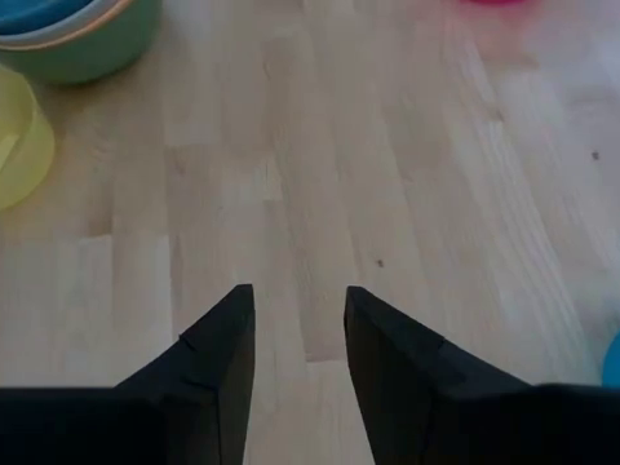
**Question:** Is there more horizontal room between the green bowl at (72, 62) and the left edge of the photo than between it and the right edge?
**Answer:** no

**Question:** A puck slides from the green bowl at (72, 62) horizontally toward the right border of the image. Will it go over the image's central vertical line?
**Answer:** yes

